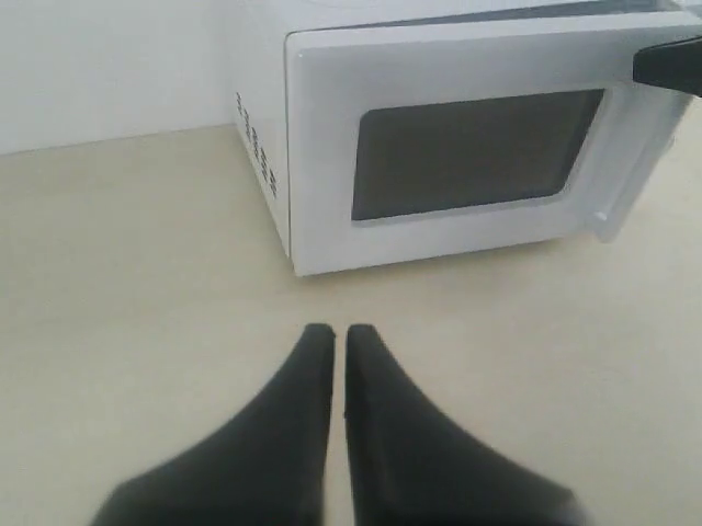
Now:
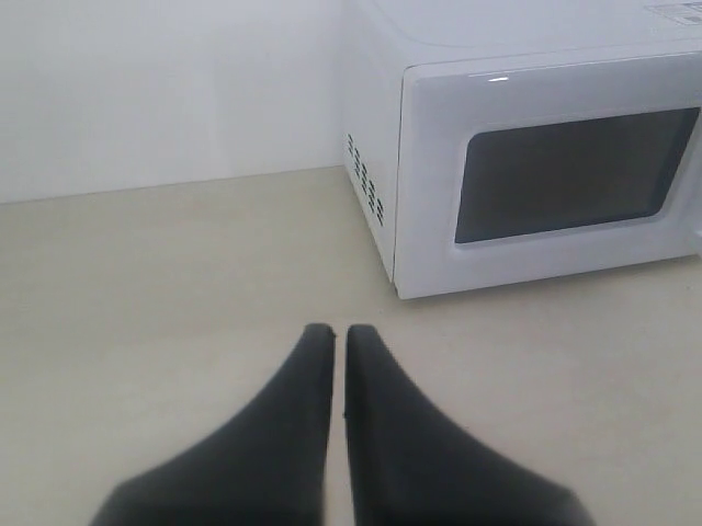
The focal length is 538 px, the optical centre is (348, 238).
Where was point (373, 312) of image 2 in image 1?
[270, 292]
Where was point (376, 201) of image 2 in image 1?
[269, 171]
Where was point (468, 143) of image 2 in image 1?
[360, 119]
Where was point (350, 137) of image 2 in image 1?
[238, 96]
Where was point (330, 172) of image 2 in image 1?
[222, 131]
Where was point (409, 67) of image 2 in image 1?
[292, 34]
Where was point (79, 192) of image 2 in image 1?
out of view
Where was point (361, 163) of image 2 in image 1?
[251, 127]
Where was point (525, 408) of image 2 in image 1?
[422, 385]
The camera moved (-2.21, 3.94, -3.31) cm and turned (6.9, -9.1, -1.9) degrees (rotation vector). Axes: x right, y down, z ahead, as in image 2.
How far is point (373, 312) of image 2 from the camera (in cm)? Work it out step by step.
Match in image 1: (270, 292)
Lens distortion: small
With the camera's turn undone = (270, 292) rotated by (-6.9, 9.1, 1.9) degrees = (353, 357)
Shift in y = 357 - 312 = 45 px
Pixels from centre = 357 - 238 = 119 px
Depth = (focal length * move down - pixels from centre * move ahead) / shift = (538 * 3.94 - 119 * (-3.31)) / 45 = (2119.72 - (-393.89)) / 45 = 2513.61 / 45 = 55.9 cm
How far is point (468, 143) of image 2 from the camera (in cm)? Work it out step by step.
Match in image 1: (360, 119)
Lens distortion: small
With the camera's turn undone = (360, 119) rotated by (-6.9, 9.1, 1.9) degrees = (448, 186)
Shift in y = 186 - 143 = 43 px
Pixels from centre = 186 - 238 = -52 px
Depth = (focal length * move down - pixels from centre * move ahead) / shift = (538 * 3.94 - (-52) * (-3.31)) / 43 = (2119.72 - 172.12) / 43 = 1947.6 / 43 = 45.3 cm
